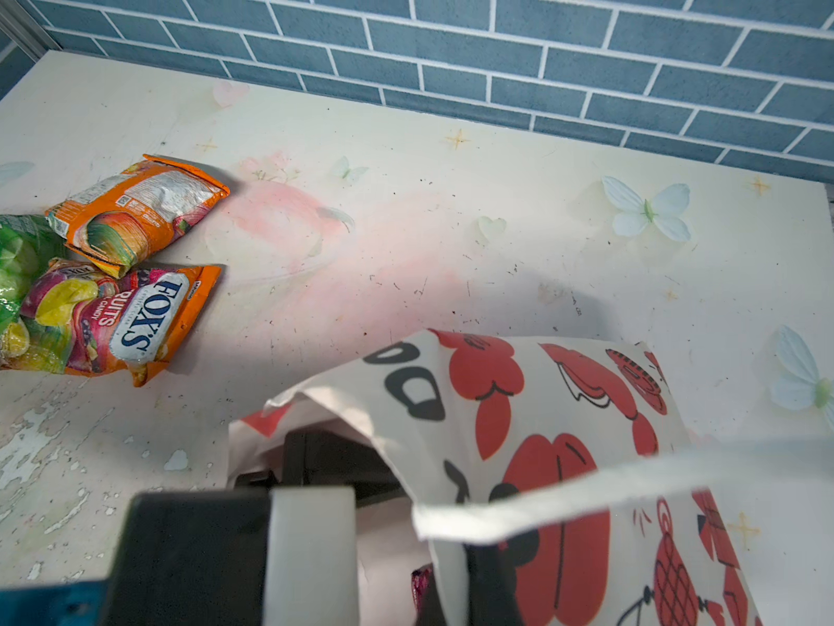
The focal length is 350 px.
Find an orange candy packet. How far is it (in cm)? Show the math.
Position in the image: (139, 209)
Edges: (118, 175), (165, 246)
Apparent span = sqrt((165 - 118)^2 + (246 - 175)^2) = 85 px
Physical span ≈ 9.3 cm
Distance from the camera = focal length * physical span / apparent span = 350 * 9.3 / 85 = 38.3 cm
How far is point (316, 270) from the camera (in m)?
0.39
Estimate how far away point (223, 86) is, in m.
0.49
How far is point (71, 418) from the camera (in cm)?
33.7
